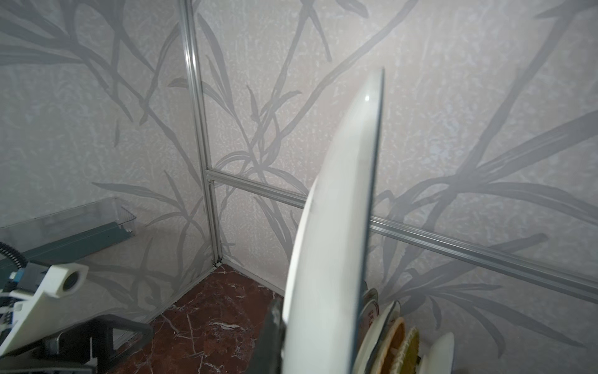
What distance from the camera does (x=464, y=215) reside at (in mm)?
451

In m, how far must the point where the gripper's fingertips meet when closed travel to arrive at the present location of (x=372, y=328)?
0.255

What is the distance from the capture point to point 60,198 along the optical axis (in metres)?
0.519

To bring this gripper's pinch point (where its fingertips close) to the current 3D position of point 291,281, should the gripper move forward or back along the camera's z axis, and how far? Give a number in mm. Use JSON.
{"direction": "back", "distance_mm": 17}

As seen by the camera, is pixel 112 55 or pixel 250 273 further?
pixel 250 273

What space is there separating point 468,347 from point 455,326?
2.25 inches

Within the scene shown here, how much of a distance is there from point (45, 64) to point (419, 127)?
0.817 m

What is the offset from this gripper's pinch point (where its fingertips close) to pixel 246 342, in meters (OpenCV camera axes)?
(-0.134, 0.391, 0.551)

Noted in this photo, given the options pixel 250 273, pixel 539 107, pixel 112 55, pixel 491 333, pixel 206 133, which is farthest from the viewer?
pixel 250 273

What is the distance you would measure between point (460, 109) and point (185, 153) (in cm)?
79.9

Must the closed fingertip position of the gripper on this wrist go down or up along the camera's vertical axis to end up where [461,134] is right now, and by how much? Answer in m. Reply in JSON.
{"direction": "up", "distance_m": 0.150}

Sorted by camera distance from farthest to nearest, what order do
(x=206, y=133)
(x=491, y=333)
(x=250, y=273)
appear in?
1. (x=250, y=273)
2. (x=206, y=133)
3. (x=491, y=333)

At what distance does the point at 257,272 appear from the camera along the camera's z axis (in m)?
0.888

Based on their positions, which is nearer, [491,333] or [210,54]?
[491,333]

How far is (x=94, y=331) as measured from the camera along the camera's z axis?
282 millimetres

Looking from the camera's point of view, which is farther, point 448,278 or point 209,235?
point 209,235

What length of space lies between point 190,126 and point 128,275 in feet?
1.684

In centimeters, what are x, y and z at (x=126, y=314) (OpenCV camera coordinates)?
(-55.6, 39.7, 71.1)

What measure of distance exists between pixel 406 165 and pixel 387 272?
28.6 cm

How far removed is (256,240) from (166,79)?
1.968ft

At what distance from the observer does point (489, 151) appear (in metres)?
0.399

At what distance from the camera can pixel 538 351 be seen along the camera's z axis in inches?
17.89

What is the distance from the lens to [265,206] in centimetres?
75.6

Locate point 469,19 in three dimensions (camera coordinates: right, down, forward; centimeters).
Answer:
(30.6, -27.2, 36.1)

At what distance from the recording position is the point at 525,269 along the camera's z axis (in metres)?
0.392

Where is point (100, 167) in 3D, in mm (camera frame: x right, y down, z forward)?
(-519, -54, 573)

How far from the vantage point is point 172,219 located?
78.4 centimetres
